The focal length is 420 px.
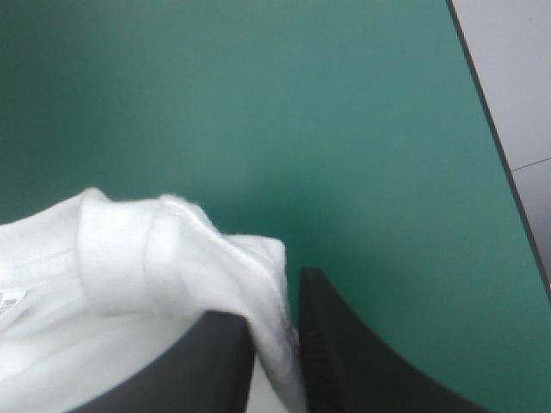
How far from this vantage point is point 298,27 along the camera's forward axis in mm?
194

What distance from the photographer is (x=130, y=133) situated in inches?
7.74

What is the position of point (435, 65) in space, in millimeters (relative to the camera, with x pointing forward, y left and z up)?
(188, -71, 53)

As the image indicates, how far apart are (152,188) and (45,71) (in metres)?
0.075

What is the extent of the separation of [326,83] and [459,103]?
5.8 centimetres

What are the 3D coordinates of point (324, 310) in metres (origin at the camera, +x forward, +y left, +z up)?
(0.093, -0.011, -0.027)

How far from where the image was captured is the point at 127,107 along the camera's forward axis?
0.197m

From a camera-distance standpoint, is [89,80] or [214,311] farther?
[89,80]

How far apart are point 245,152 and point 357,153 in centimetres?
5.0

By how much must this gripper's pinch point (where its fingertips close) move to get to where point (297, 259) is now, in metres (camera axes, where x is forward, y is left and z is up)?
(0.067, -0.009, 0.000)

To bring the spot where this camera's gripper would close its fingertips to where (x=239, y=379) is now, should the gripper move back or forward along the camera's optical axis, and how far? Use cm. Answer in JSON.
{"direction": "back", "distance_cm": 4.3}

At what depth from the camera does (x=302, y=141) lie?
0.190 m

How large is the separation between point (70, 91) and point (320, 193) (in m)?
0.125

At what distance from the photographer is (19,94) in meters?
0.200

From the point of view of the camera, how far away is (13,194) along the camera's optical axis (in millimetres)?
200

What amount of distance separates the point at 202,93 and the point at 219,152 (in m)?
0.028

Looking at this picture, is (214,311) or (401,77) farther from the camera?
(401,77)

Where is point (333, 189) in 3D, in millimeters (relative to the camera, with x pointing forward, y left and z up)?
(189, -26, -1)

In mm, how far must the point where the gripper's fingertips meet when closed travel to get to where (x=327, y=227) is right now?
72

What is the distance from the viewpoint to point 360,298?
187 millimetres

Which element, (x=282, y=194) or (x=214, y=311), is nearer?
(x=214, y=311)

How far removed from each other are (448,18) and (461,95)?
3.5cm

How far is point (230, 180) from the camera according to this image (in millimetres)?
193

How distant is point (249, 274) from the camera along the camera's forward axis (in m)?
0.110

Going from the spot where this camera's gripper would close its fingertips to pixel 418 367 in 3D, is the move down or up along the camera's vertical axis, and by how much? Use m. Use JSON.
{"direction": "down", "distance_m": 0.046}
